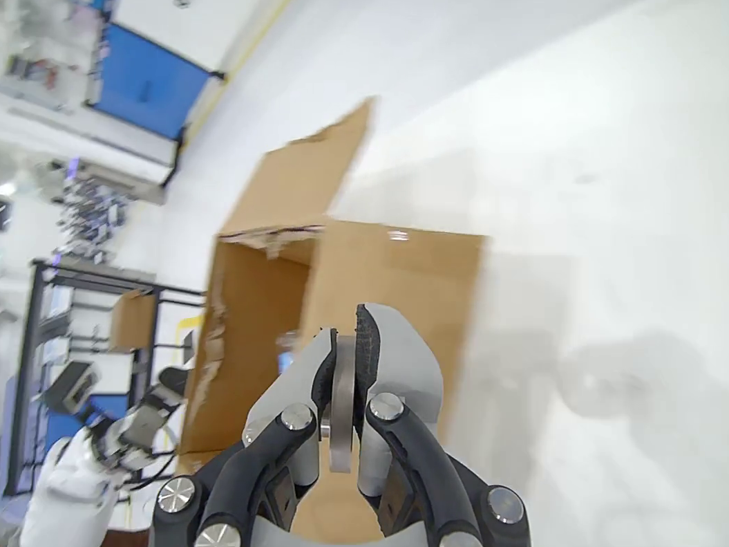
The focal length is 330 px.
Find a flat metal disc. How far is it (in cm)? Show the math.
Position in the image: (341, 413)
Edge pixels: (340, 473), (343, 335)
Size in the image = sqrt((343 - 340)^2 + (473 - 335)^2) = 138 px
Physical size: about 4.5 cm
Depth = focal length * physical size / size in the image = 330 * 4.5 / 138 = 10.8 cm
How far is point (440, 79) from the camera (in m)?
1.156
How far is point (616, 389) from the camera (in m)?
0.231
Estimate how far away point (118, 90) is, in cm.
311.7
